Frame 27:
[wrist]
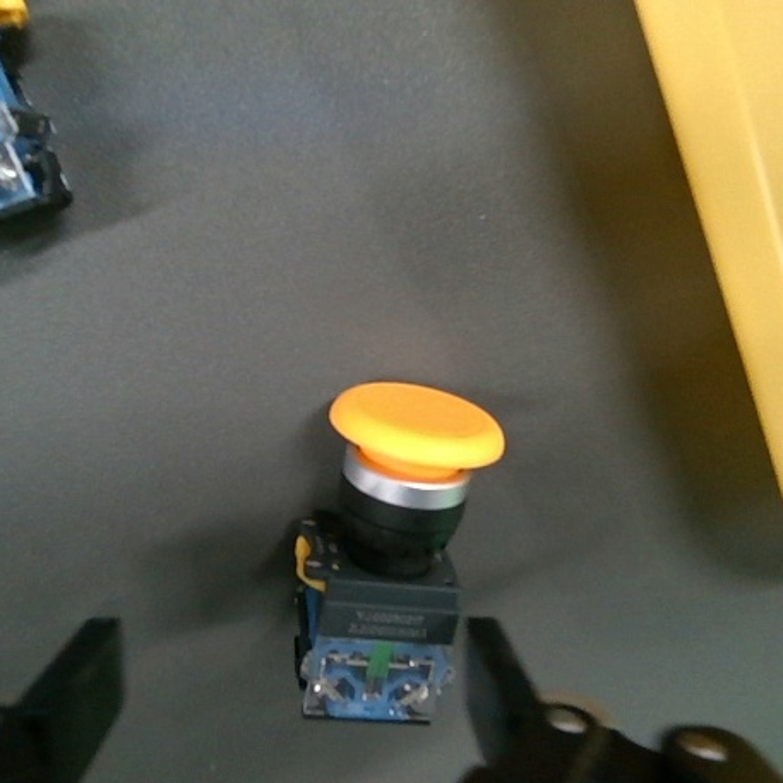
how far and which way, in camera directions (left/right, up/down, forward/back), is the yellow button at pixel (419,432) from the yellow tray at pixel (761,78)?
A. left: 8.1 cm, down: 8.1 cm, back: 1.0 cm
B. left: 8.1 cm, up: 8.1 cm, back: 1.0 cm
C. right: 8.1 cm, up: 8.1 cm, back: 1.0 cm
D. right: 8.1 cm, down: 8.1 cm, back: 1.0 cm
A
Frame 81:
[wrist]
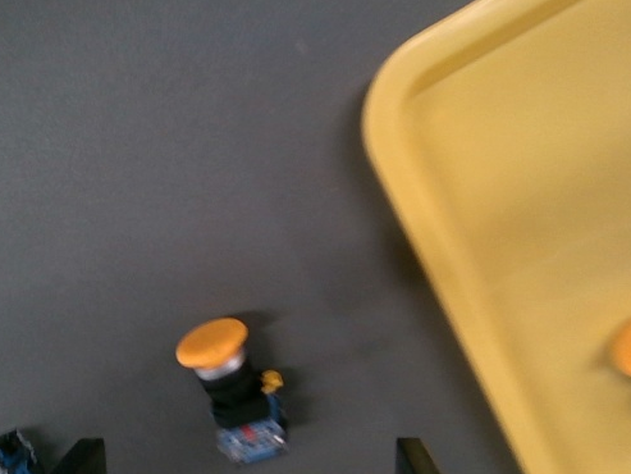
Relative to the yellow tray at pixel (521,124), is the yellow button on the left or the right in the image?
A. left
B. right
A
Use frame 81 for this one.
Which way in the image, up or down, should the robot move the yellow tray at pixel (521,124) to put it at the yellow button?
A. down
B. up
A
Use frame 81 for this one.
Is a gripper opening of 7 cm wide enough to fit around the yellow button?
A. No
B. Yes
B
